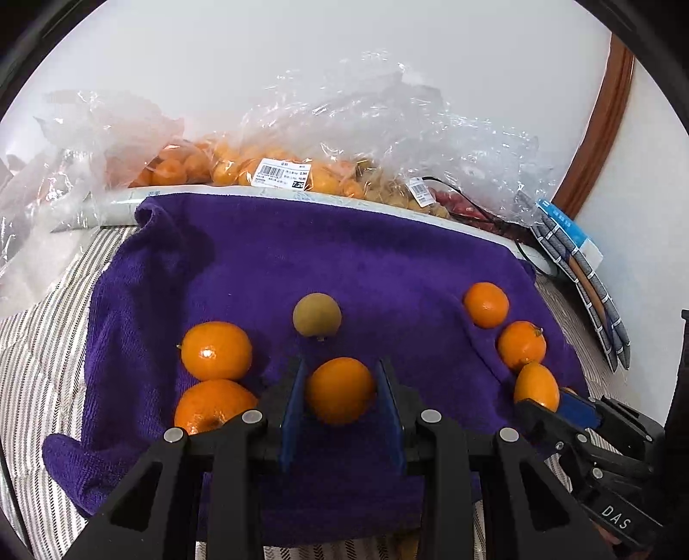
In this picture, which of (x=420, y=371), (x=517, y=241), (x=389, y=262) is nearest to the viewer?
(x=420, y=371)

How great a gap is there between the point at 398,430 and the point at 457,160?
1.206ft

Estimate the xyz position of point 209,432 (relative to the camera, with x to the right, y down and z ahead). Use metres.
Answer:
(-0.042, 0.044, 0.070)

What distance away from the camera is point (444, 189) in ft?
1.022

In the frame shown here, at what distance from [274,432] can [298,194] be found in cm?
18.4

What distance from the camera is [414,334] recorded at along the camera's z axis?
177mm

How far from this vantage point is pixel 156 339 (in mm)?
114

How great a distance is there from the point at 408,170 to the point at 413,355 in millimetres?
220

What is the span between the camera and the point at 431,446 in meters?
0.069

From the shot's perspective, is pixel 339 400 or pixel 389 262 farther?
pixel 389 262

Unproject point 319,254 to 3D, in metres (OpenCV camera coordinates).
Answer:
(-0.016, -0.034, 0.205)

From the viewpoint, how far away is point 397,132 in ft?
0.933

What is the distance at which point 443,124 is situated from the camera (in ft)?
0.932

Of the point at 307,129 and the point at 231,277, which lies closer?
the point at 231,277

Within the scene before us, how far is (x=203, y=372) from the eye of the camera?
0.105 meters

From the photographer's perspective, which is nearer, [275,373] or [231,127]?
[275,373]

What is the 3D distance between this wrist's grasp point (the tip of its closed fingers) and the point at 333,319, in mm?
28

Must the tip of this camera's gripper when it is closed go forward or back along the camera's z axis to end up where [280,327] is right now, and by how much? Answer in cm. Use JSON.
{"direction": "forward", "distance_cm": 2.5}

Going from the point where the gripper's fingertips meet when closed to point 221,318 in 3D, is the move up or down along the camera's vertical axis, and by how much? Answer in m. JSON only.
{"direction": "up", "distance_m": 0.023}

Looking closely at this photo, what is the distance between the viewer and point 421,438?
2.85 inches

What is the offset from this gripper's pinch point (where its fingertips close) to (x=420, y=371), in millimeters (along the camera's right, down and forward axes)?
(52, 12, 29)

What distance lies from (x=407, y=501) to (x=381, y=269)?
0.551 ft

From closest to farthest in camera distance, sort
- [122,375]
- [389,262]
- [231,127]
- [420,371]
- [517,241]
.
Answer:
[122,375] → [420,371] → [389,262] → [231,127] → [517,241]

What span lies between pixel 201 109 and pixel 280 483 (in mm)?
378

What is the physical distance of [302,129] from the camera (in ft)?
0.863

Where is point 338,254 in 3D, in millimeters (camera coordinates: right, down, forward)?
(-1, -35, 210)

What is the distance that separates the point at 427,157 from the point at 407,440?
1.047ft
